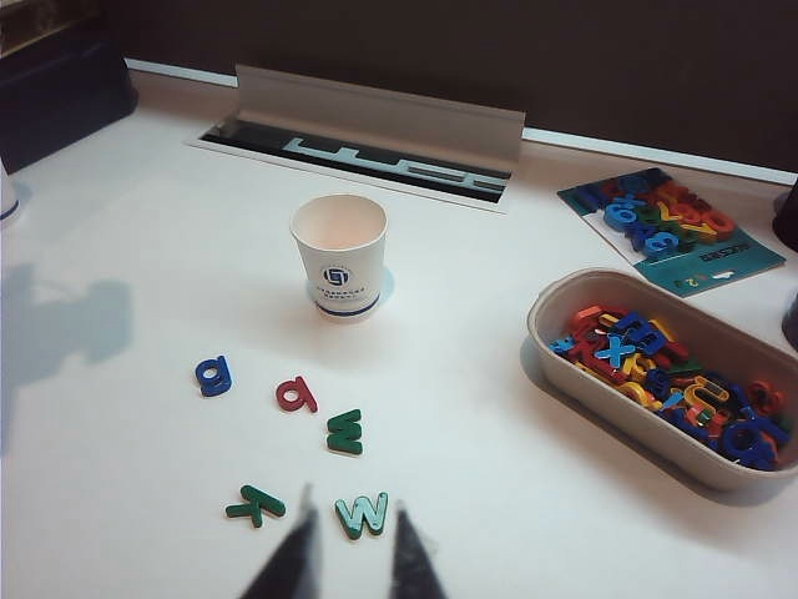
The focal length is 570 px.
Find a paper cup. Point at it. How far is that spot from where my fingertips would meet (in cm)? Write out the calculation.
Where the fingertips would meet: pixel (353, 518), depth ≈ 9.6 cm
Paper cup: pixel (337, 230), depth ≈ 46.0 cm
Ahead = object depth - fingertip depth = 46.0 - 9.6 = 36.4 cm
Right of the fingertips ≈ -4.7 cm
Down from the fingertips ≈ -9.2 cm
Total distance = sqrt(ahead^2 + right^2 + down^2) = sqrt(36.4^2 + (-4.7)^2 + (-9.2)^2) = 37.8 cm
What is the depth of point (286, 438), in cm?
38.4
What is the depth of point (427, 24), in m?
0.617
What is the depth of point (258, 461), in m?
0.373
